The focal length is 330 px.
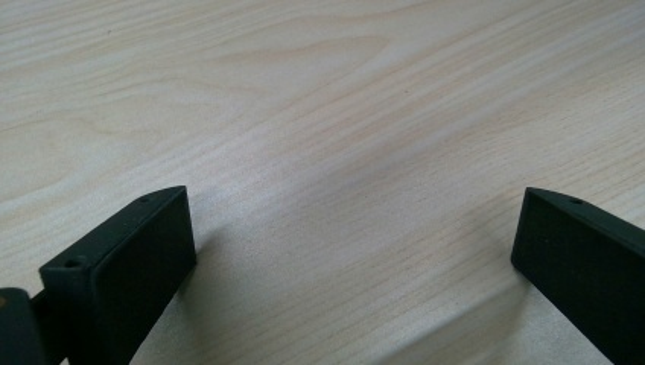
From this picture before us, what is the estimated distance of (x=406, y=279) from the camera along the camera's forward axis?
0.400ft

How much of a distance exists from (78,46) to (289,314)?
0.179 metres

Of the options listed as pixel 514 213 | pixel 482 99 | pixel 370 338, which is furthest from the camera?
pixel 482 99

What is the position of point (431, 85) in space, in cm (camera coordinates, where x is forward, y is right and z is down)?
(16.3, 5.4, -4.8)

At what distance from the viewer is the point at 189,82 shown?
0.537 ft

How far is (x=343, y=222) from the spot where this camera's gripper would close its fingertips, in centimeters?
2.0

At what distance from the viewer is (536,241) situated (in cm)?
8.8

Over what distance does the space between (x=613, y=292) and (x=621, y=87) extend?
0.486ft

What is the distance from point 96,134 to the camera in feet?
0.495

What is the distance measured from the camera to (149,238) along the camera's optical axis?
75 millimetres

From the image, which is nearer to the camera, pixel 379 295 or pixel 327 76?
pixel 379 295

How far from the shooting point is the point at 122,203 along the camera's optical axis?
0.136 metres

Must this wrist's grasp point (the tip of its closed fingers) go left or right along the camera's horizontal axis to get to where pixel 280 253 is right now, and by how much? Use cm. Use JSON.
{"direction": "left", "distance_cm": 2.6}

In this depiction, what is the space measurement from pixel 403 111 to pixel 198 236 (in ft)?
0.348

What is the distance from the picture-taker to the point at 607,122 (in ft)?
0.505

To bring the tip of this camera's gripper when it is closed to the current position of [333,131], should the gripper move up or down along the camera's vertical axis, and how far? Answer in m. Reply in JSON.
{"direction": "up", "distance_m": 0.031}

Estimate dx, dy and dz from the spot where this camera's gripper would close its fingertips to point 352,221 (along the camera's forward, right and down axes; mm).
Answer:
(18, 2, 8)

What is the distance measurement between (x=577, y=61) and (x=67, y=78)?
10.30 inches

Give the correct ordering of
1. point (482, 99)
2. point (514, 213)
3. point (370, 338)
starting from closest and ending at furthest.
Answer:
point (370, 338) < point (514, 213) < point (482, 99)

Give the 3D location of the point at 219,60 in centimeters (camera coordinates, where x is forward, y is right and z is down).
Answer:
(17.0, -5.3, -6.4)

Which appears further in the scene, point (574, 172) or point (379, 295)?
point (574, 172)

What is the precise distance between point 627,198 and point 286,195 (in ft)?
0.467

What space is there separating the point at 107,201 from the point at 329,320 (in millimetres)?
102

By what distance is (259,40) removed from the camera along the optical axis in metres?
0.176

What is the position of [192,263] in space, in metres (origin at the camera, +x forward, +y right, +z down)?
(0.120, -0.047, 0.029)

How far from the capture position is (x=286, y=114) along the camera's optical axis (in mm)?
155

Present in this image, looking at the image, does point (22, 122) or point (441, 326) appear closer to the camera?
point (441, 326)
